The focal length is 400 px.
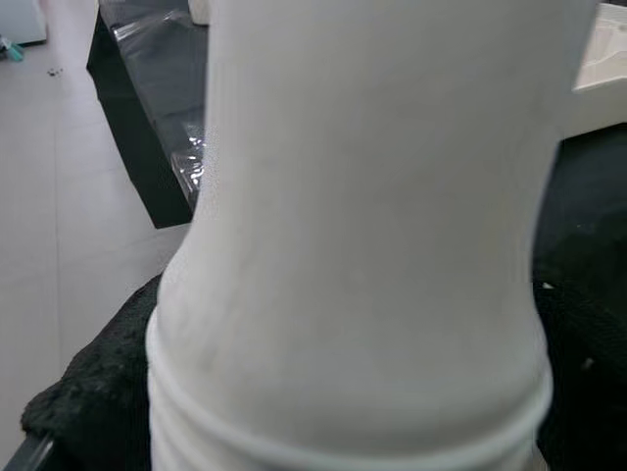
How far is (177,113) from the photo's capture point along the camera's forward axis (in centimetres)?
31.2

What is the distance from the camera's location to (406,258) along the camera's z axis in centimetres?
5.3

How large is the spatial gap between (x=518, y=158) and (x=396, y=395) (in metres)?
0.04

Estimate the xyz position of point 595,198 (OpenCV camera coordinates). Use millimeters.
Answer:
(144, -21, 208)

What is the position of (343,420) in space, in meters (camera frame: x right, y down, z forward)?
(0.003, 0.026, 0.057)

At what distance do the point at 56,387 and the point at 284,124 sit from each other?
51 millimetres

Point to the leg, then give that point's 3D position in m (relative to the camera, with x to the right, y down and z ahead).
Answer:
(372, 244), at (0.007, 0.001, 0.055)

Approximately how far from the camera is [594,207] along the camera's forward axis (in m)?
0.20

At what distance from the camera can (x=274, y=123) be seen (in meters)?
0.06

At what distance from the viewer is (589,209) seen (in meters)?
0.20

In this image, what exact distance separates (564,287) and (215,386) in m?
0.06

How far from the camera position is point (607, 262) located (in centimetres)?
17.9

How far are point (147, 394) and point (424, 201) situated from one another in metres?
0.05

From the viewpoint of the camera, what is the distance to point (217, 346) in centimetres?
6.0

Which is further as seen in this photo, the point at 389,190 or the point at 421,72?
the point at 421,72

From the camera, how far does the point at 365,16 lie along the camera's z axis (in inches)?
2.89
